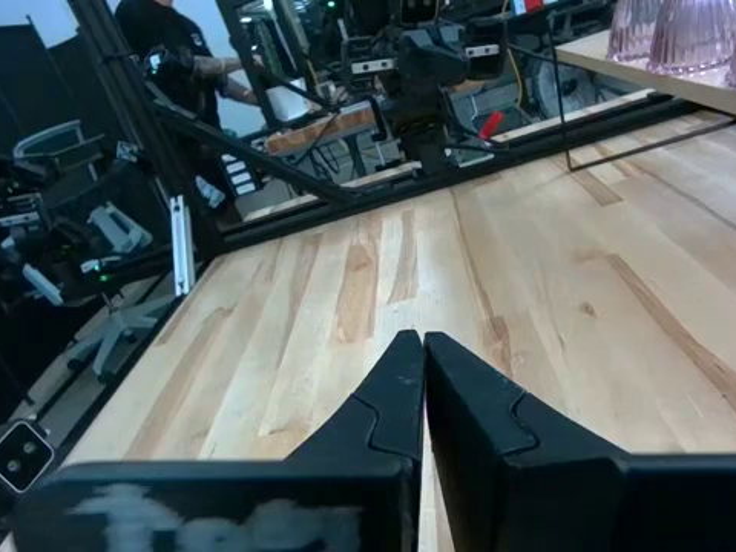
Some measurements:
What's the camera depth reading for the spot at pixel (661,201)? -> 18.6 in
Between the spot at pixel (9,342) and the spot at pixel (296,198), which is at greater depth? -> the spot at pixel (9,342)
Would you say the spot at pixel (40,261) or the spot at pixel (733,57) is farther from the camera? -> the spot at pixel (40,261)
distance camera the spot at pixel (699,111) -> 25.7 in
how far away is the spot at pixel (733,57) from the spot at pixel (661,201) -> 9.7 in
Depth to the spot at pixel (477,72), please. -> 21.5 in
